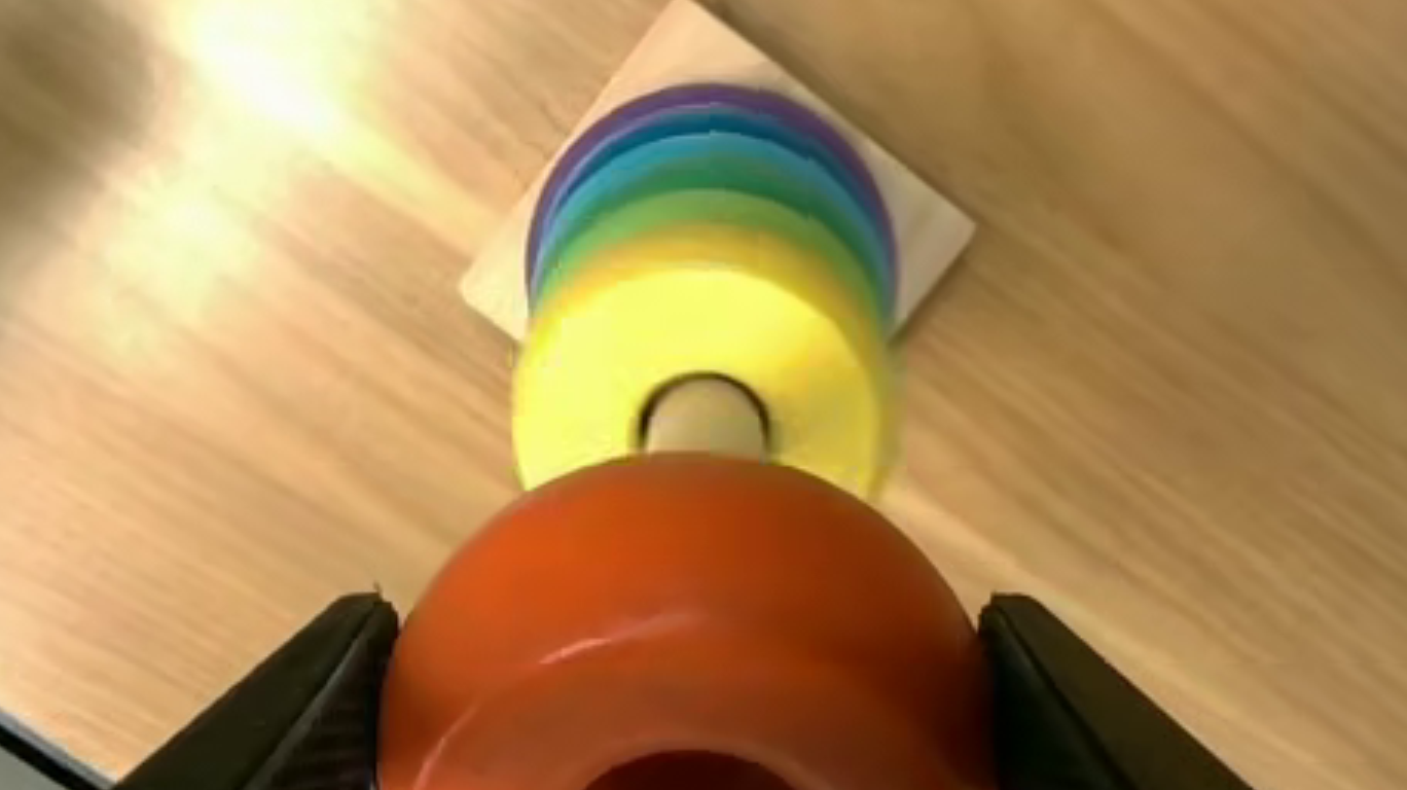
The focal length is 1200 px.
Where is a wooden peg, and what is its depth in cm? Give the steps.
Location: (701, 421)
Opposite edges: (645, 412), (768, 420)
Apparent span = √((768 - 645)² + (420 - 412)²) = 123 px
Physical span ≈ 1.5 cm
Distance from the camera = focal length · physical span / apparent span = 1200 · 1.5 / 123 = 14.6 cm
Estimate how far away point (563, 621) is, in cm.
7.7
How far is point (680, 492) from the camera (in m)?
0.08
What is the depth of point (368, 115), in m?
0.28
